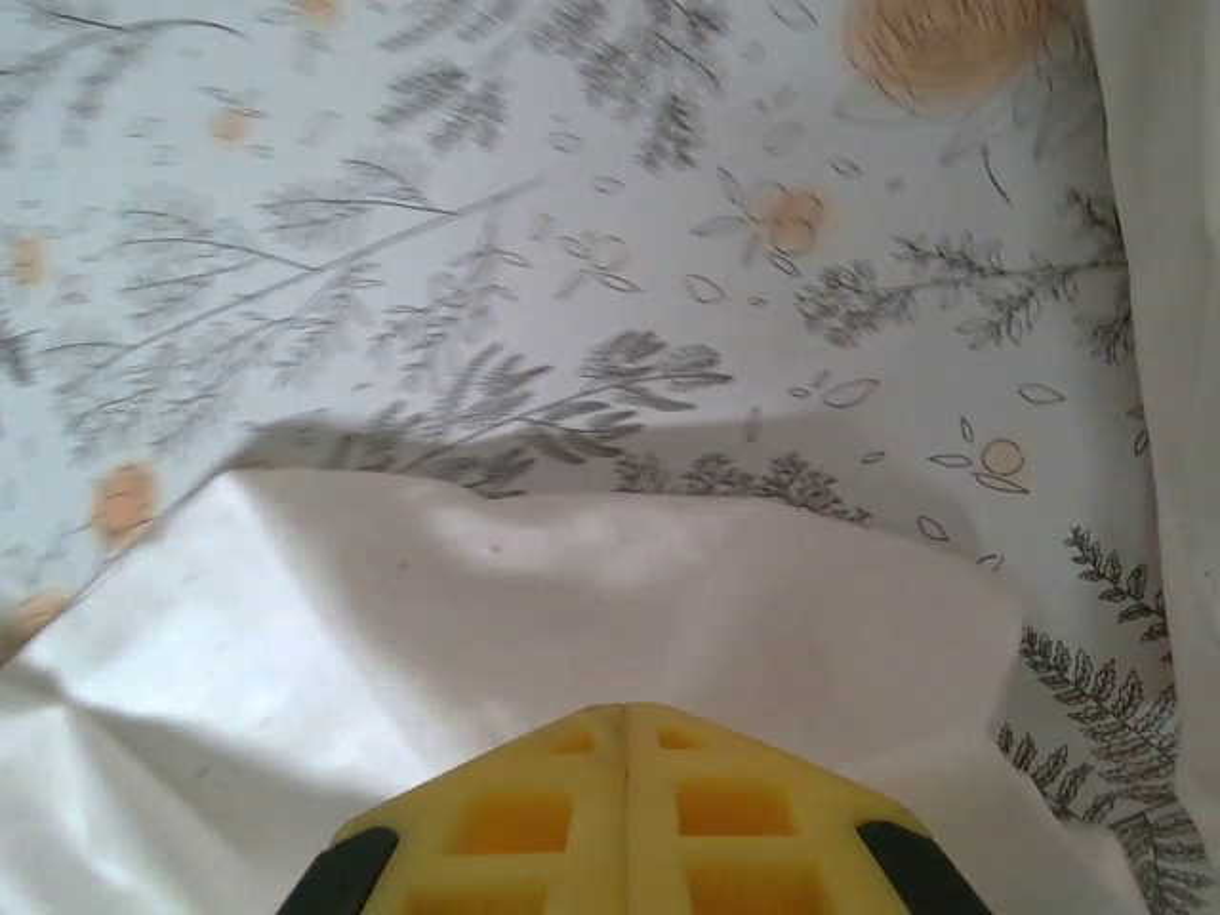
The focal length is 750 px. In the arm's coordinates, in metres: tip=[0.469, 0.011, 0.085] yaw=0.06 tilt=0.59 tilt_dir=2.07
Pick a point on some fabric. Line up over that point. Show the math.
Fabric: at (790, 252)
Spot straight below the gripper: (701, 655)
Offset right in the image ≈ 0.020 m
Offset up in the image ≈ 0.084 m
Image right, in the arm's axes = (cos(yaw), sin(yaw)) = (cos(0.06), sin(0.06)) = (0.998, 0.060)
Image up, in the arm's axes = (-sin(yaw), cos(yaw)) = (-0.060, 0.998)
Move = offset right · image right + offset up · image up = 0.020 · (0.998, 0.060) + 0.084 · (-0.060, 0.998) = (0.015, 0.085) m
Target = tip + move = (0.469, 0.011) + (0.015, 0.085) = (0.484, 0.096) m
Length of the move = √(0.015² + 0.085²) = 0.086 m
Lined up before the move (within 0.02 m)? 0.086 ≥ 0.02, so no
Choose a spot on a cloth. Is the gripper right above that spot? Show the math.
Cloth: at (378, 628)
Spot straight below the gripper: (701, 655)
Offset right in the image ≈ -0.073 m
Offset up in the image ≈ 0.003 m
Image right, in the arm's axes = (cos(yaw), sin(yaw)) = (cos(0.06), sin(0.06)) = (0.998, 0.060)
Image up, in the arm's axes = (-sin(yaw), cos(yaw)) = (-0.060, 0.998)
Move = offset right · image right + offset up · image up = -0.073 · (0.998, 0.060) + 0.003 · (-0.060, 0.998) = (-0.073, -0.001) m
Target = tip + move = (0.469, 0.011) + (-0.073, -0.001) = (0.396, 0.010) m
Length of the move = √((-0.073)² + (-0.001)²) = 0.073 m
Lined up (within 0.02 m)? 0.073 ≥ 0.02, so no
